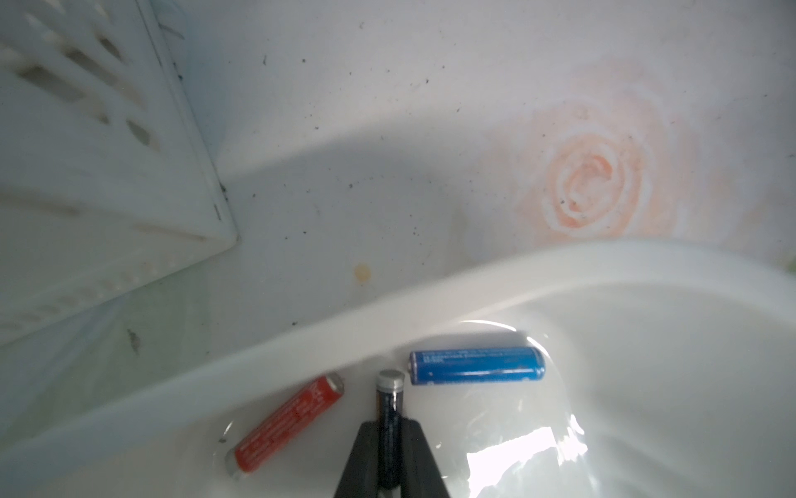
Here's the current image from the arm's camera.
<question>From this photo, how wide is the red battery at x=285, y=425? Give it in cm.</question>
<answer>1 centimetre</answer>
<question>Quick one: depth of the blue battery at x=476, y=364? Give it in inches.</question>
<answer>3 inches</answer>
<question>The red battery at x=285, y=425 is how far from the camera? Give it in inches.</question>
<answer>4 inches</answer>
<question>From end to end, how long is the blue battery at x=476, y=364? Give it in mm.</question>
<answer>43 millimetres</answer>
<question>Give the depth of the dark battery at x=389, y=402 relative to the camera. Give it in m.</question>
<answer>0.09 metres</answer>
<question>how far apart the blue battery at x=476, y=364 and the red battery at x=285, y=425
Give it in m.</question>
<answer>0.06 metres</answer>
